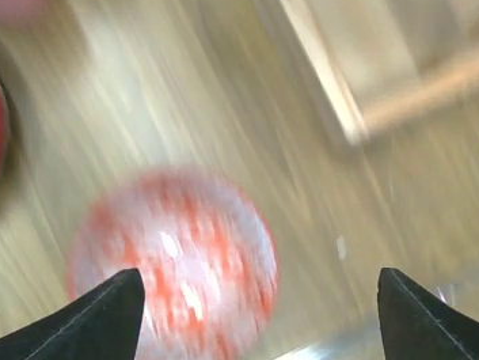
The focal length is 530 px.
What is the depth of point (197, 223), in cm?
34.5
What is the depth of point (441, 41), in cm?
42.0
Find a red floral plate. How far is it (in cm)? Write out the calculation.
Position in the image: (185, 227)
Opposite edges: (114, 191), (245, 351)
Apparent span = √((245 − 114)² + (351 − 191)²) = 207 px
Real span ≈ 12.2 cm
Depth = focal length × real span ÷ apparent span = 530 × 12.2 ÷ 207 = 31.2 cm
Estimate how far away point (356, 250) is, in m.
0.396
